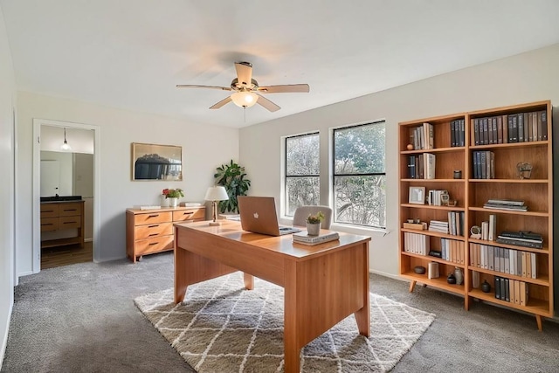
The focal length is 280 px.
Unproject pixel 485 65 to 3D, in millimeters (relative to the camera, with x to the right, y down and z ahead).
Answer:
(1975, -1166, 2732)

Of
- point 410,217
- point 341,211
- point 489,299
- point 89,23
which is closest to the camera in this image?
point 89,23

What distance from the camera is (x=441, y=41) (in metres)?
2.33

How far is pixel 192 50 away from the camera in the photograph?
8.09ft

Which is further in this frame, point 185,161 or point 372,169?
point 185,161

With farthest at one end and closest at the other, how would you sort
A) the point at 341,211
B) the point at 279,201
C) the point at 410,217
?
1. the point at 279,201
2. the point at 341,211
3. the point at 410,217

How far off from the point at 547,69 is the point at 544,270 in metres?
1.70

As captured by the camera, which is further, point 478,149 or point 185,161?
point 185,161

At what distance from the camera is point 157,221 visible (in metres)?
4.41

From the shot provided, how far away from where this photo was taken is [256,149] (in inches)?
216

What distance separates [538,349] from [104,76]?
4.53 metres

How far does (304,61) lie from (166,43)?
1.22 metres

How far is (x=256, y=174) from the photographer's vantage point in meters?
5.48

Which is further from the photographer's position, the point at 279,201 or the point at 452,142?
the point at 279,201

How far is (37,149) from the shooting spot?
374cm

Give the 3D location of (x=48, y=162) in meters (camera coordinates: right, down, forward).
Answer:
(-4.30, -0.44, 5.30)

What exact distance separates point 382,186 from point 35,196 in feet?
14.8

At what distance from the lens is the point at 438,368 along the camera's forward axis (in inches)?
71.6

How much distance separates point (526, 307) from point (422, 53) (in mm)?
2295

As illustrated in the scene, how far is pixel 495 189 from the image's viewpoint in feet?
8.79

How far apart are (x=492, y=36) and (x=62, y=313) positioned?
14.2 ft

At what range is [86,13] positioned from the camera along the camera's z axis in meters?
1.95

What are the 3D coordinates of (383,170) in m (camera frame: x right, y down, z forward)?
(1.34, -0.20, 3.64)
